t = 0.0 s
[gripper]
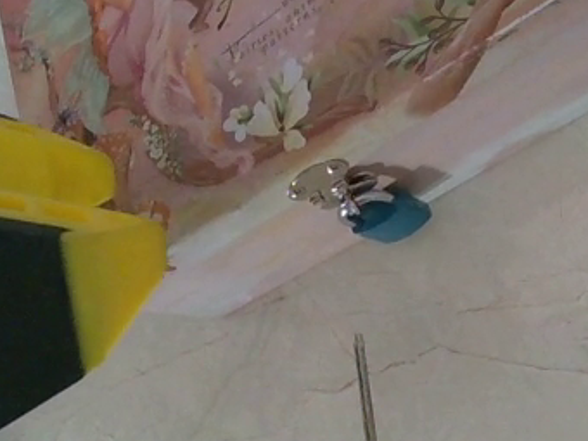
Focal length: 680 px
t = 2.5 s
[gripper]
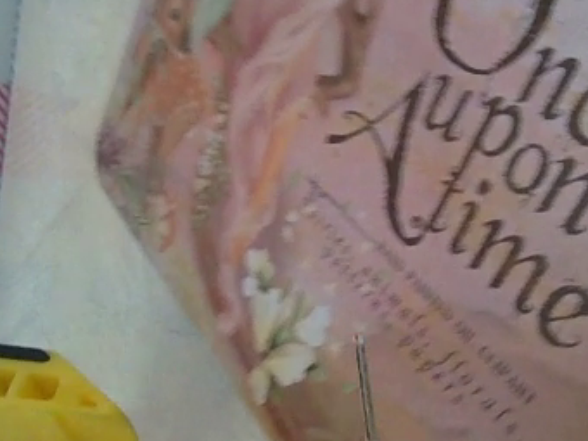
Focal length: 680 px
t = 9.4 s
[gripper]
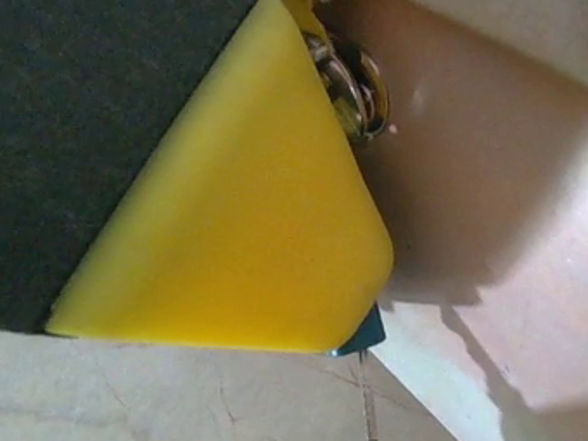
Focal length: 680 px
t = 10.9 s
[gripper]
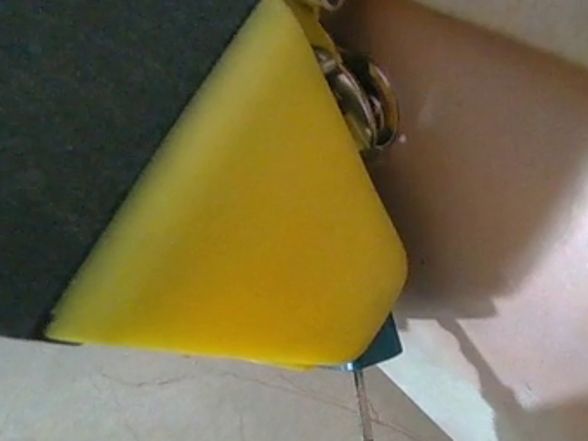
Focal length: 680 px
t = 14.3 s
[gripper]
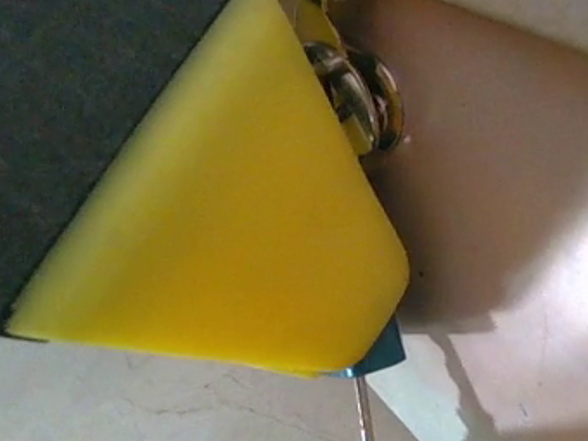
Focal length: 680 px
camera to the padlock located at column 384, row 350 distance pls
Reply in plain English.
82 mm.
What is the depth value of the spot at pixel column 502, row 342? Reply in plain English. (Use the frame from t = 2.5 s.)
I'd estimate 109 mm.
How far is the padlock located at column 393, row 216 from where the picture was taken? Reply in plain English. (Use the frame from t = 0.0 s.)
It's roughly 255 mm from the lens.
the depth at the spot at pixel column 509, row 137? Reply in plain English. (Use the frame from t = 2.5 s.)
Around 111 mm.
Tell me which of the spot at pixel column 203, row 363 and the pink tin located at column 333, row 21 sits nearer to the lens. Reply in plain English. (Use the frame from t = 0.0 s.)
the pink tin located at column 333, row 21
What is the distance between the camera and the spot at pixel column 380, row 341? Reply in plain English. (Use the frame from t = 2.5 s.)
It's roughly 132 mm from the lens.
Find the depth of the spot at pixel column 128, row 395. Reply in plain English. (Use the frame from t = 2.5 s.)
Roughly 415 mm from the viewpoint.
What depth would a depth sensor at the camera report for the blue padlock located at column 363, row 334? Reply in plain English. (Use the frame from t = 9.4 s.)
Somewhere near 95 mm.
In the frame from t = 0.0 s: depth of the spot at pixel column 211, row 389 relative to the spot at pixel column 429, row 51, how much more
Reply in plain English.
Something like 134 mm.
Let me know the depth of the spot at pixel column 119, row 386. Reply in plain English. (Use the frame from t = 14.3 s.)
Approximately 252 mm.
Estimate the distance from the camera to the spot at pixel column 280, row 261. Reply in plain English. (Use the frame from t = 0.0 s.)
The depth is 294 mm.
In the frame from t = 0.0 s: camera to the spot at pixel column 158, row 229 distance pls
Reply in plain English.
Estimated at 181 mm.
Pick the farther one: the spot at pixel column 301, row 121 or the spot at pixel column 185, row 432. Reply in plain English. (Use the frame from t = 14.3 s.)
The spot at pixel column 185, row 432 lies farther out.
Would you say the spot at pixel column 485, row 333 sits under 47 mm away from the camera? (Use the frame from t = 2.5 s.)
no
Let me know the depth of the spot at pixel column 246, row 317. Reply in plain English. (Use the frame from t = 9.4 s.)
About 74 mm.
